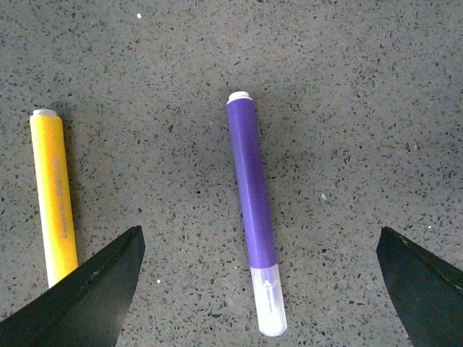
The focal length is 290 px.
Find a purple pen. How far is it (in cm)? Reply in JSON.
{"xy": [240, 105], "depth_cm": 15.8}
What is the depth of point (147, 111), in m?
0.172
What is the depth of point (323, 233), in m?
0.164
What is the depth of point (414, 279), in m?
0.082
